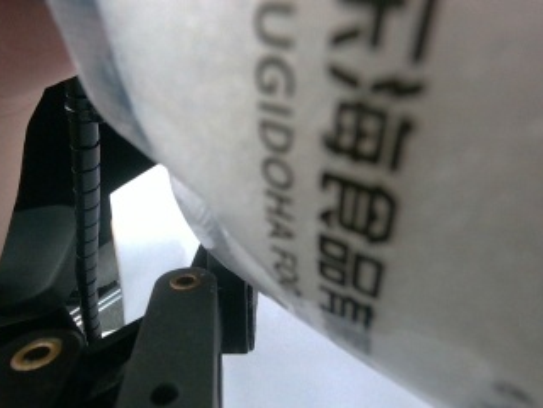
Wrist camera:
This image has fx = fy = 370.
Question: What's the distance from my viewpoint to the point at (258, 339)? [cm]
Answer: 23

Question: From the camera, how far is the point at (43, 306)? [cm]
Answer: 23

Question: What's the 3D distance the point at (138, 272) to the point at (12, 245)? [cm]
Answer: 10

Question: How far is the point at (43, 306) away from the point at (258, 339)? [cm]
Answer: 14

Question: What is the distance between the point at (228, 374) and the point at (67, 255), measured point to point? [cm]
Answer: 13

Question: Say whether the point at (67, 255) is located less than 40 cm from the camera that shot this.
Answer: Yes

Question: Looking at this photo, is the point at (12, 245) or the point at (145, 221) farther from where the picture was taken?
Answer: point at (145, 221)

